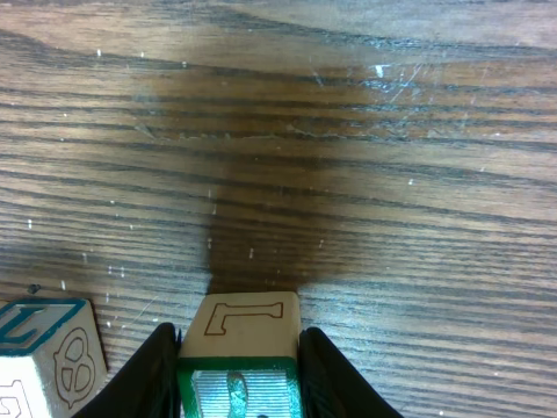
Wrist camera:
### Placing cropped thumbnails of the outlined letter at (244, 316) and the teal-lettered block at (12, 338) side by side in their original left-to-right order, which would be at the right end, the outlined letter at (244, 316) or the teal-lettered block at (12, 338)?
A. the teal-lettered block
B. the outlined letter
B

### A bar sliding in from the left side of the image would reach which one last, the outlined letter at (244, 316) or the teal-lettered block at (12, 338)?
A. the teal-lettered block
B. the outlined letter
B

